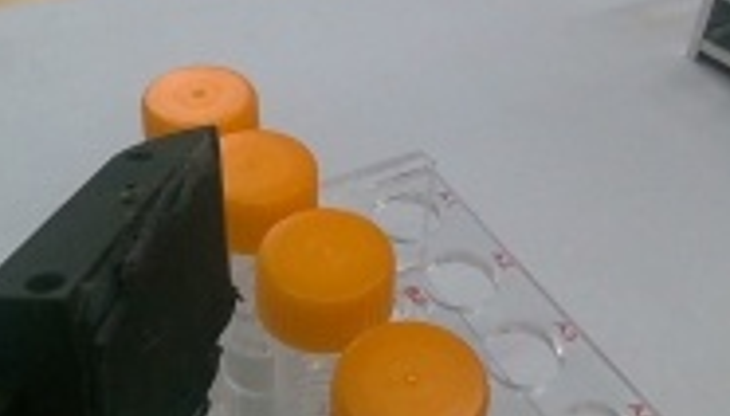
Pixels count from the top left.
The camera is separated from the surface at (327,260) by 0.126 metres.
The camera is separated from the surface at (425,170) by 0.219 metres.
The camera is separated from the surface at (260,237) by 0.138 metres.
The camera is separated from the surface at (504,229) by 0.310 metres.
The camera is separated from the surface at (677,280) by 0.293 metres.
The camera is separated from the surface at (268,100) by 0.361 metres.
